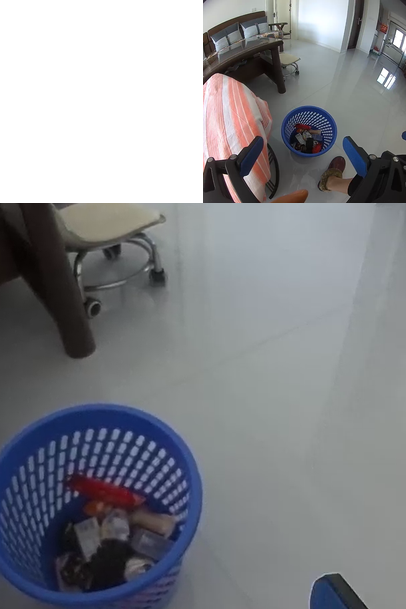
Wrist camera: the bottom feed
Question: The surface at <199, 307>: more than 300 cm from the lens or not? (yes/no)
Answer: No

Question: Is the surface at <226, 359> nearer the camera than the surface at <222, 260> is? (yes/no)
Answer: Yes

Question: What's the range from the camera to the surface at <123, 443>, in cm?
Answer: Around 53 cm

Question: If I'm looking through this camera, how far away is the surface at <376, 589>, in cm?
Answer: Around 61 cm

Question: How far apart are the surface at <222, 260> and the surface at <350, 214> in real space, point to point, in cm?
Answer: Around 81 cm

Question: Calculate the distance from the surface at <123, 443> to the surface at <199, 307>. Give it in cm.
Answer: Around 62 cm

